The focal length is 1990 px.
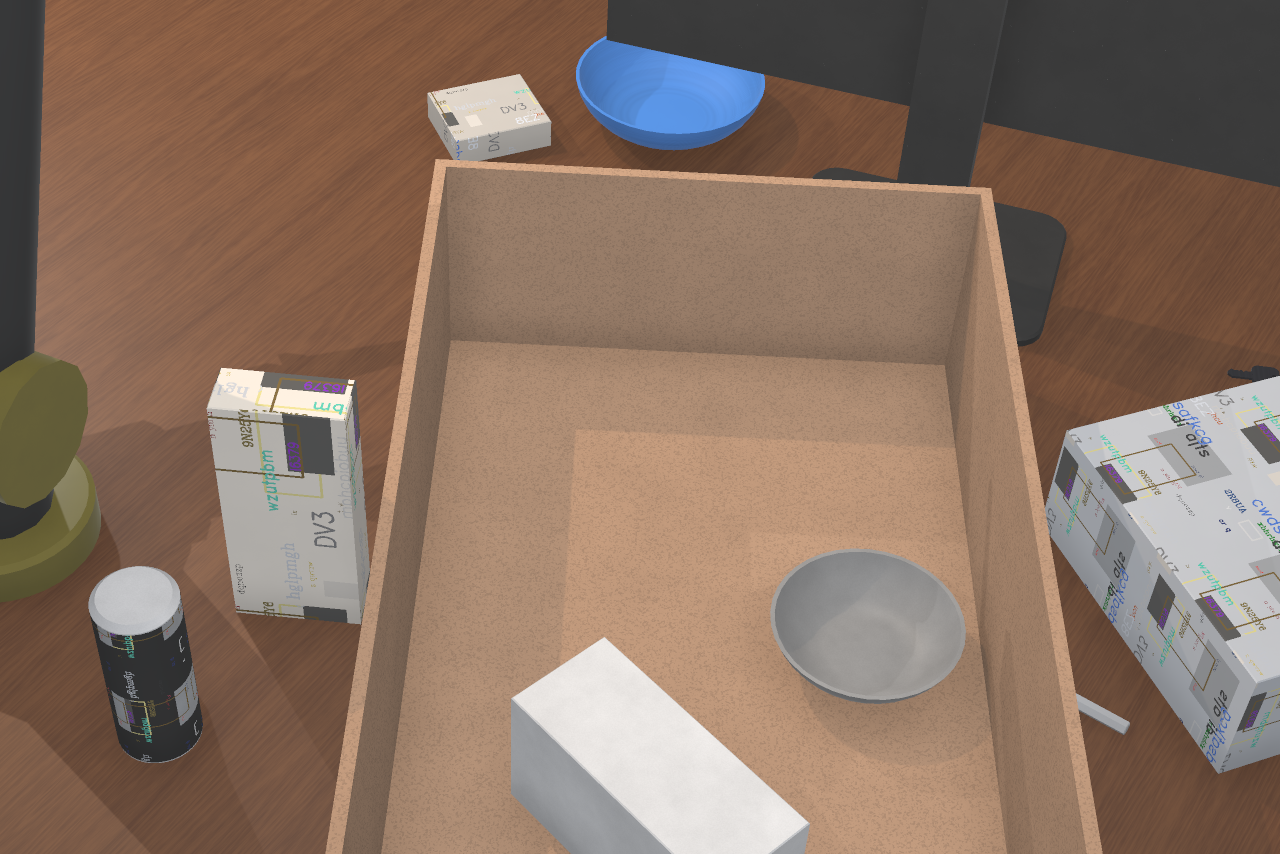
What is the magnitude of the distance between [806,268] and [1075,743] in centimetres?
50.4

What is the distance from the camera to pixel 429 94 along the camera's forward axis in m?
1.726

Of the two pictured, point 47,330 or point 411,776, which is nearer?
point 411,776

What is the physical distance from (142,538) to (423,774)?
28.5 centimetres

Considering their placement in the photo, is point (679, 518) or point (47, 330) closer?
point (679, 518)

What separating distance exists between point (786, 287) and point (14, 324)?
0.561m

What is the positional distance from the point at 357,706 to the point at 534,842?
0.195m

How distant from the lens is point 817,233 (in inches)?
57.29

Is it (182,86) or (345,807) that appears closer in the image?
(345,807)

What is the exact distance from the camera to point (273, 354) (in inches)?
59.87

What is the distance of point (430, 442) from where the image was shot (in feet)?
4.607

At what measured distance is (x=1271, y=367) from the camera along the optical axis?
1.560 m

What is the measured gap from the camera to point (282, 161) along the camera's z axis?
1.692m

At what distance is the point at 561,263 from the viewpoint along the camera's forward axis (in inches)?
58.29

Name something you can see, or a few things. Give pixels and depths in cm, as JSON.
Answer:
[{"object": "can", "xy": [146, 663], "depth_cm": 117.6}, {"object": "key", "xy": [1254, 373], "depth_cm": 155.4}]

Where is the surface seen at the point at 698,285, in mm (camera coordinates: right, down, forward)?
(44, -106, 1493)

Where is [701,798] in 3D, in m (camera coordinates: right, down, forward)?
(0.035, 0.211, 1.128)

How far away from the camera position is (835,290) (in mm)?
1493
